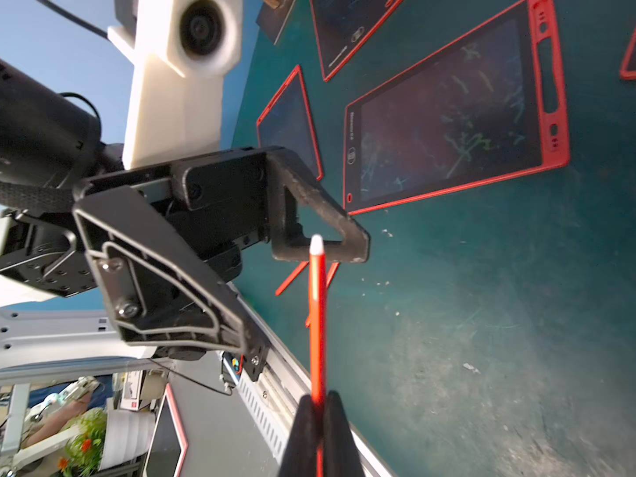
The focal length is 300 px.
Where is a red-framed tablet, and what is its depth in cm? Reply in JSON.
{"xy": [463, 125], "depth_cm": 27.7}
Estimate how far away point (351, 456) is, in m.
0.074
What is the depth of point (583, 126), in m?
0.211
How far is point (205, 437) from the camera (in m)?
0.579
